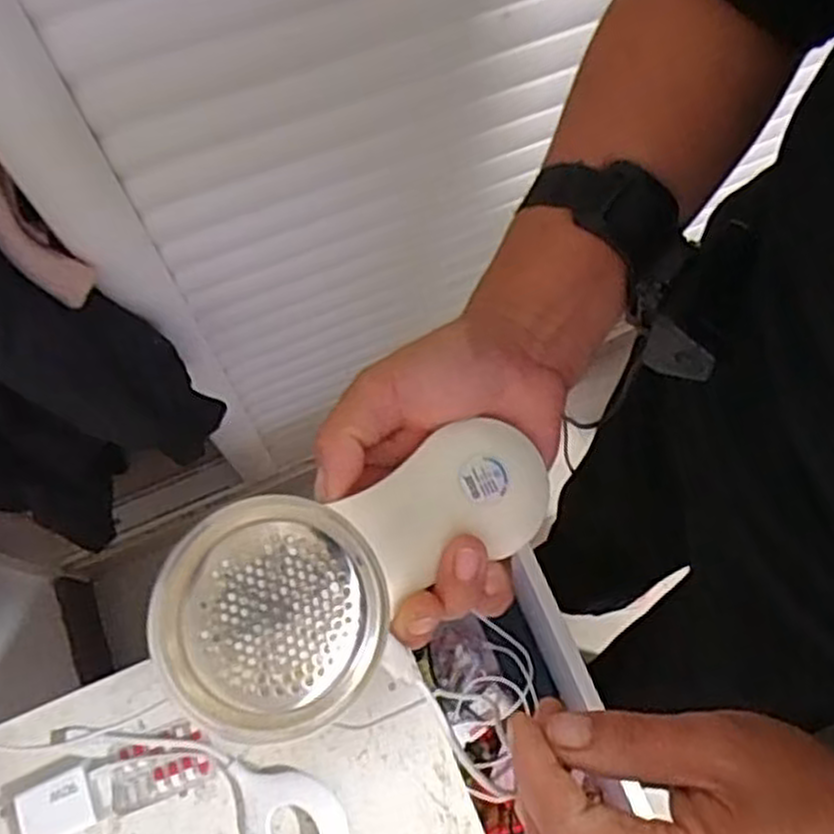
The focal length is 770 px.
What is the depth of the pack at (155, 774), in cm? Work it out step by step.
Edge pixels: (111, 794), (209, 761)
True span ≈ 8.9 cm
Apparent span = √((209 - 111)² + (794 - 761)²) = 103 px
Depth = focal length · true span / apparent span = 770 · 8.9 / 103 = 66.5 cm
